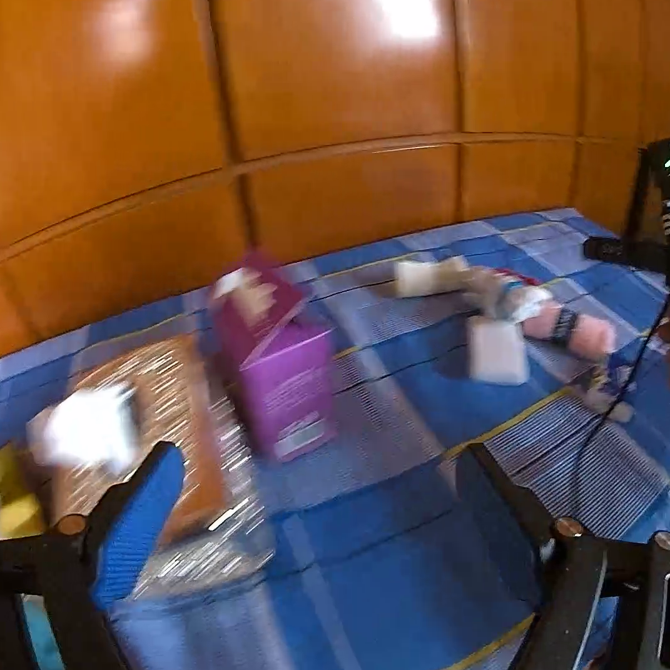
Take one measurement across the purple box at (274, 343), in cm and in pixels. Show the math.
Physical size ~ 16.5 cm
Endpoints: (242, 260), (314, 447)
Size in the image = sqrt((314 - 242)**2 + (447 - 260)**2) = 200 px
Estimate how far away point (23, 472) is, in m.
0.264
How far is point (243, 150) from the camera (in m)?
0.481
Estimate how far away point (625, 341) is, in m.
0.387
